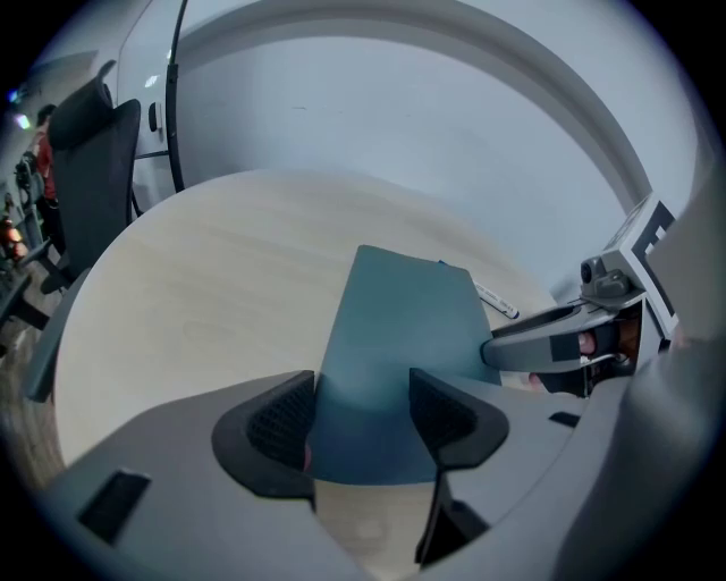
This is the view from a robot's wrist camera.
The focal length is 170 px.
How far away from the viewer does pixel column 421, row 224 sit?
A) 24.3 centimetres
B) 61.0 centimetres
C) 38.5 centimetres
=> C) 38.5 centimetres
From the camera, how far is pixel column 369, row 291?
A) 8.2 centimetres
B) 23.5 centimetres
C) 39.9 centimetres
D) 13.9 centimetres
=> D) 13.9 centimetres
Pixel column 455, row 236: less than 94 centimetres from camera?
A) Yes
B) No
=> A) Yes
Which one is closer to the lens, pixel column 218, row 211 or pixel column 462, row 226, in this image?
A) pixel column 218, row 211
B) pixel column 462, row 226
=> A) pixel column 218, row 211
